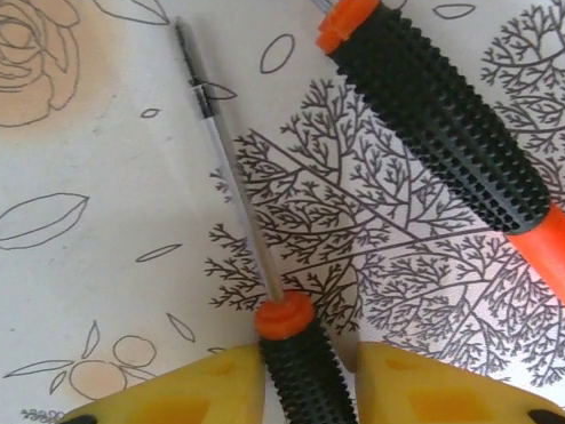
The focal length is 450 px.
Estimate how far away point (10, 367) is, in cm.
9.1
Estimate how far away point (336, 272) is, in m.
0.09
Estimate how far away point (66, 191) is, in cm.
7.9
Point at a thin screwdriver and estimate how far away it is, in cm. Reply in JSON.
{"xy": [300, 360], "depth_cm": 8.1}
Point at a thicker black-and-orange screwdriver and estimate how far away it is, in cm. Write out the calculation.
Location: (451, 137)
Endpoints: (437, 175), (499, 118)
Span in the image = √((499 − 437)² + (175 − 118)²) = 84 px
Physical span ≈ 1.3 cm
Distance from the camera = focal length × physical span / span in the image = 450 × 1.3 / 84 = 7.0 cm
